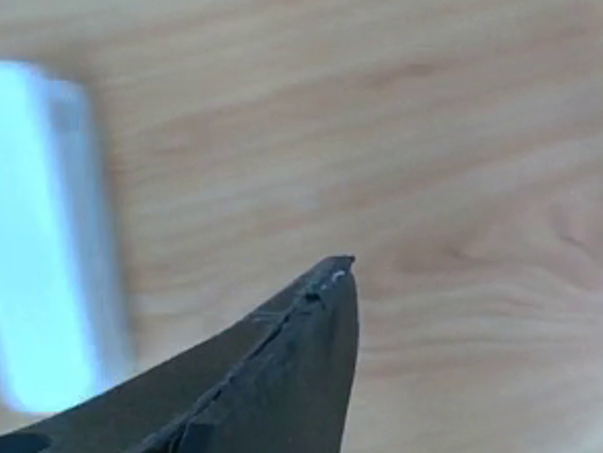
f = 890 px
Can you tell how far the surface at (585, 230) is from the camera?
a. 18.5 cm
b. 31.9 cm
b. 31.9 cm
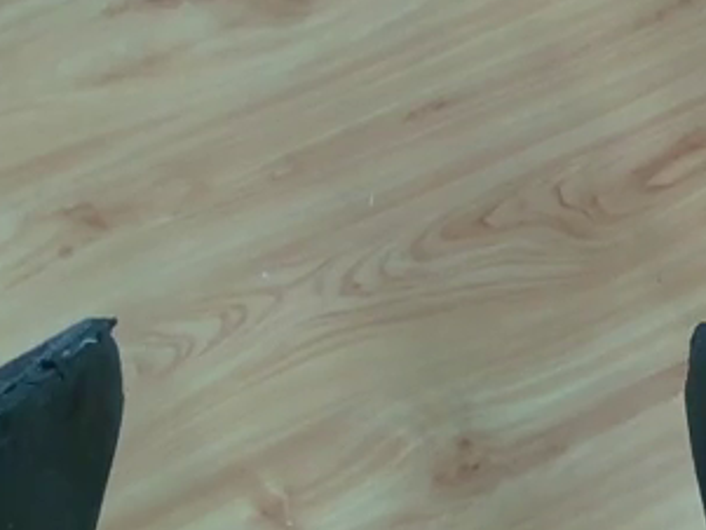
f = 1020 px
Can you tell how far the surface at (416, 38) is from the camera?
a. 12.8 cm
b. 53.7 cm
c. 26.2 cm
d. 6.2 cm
b. 53.7 cm
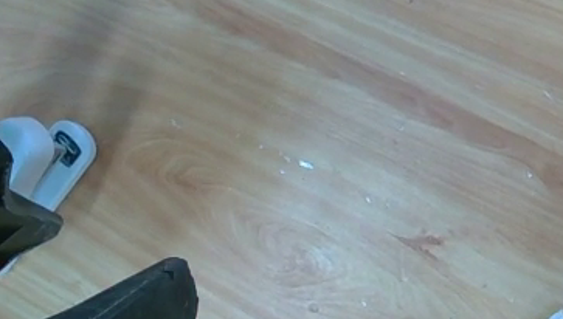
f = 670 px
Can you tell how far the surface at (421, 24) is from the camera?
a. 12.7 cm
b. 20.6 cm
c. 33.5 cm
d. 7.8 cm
c. 33.5 cm
